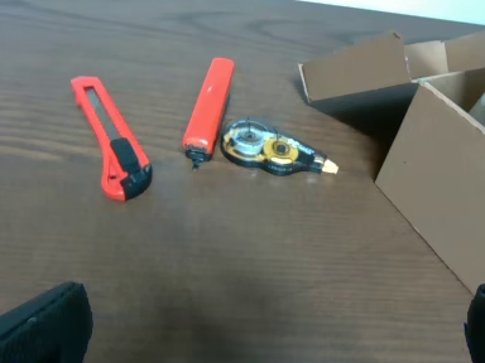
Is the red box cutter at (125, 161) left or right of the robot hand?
left
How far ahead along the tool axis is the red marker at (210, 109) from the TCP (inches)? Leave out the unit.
9.1
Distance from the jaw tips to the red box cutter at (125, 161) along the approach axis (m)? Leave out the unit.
0.191
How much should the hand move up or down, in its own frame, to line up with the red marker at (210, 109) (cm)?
3.0 down
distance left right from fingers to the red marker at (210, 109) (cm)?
5.1 left
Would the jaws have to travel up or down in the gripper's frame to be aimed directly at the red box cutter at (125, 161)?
down
